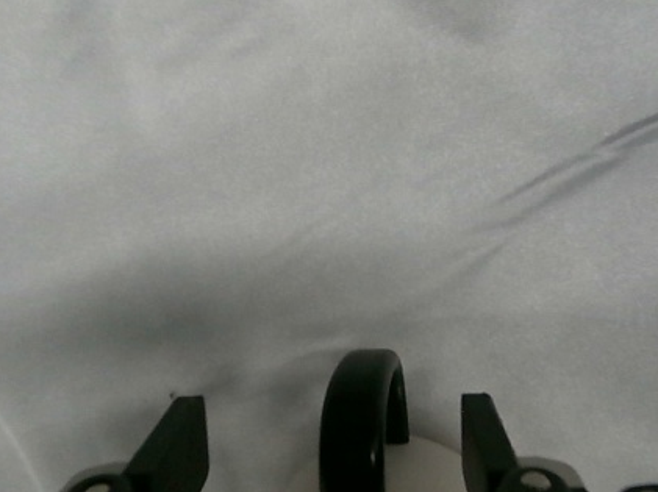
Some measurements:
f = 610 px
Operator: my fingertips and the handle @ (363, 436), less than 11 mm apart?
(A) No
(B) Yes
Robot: A
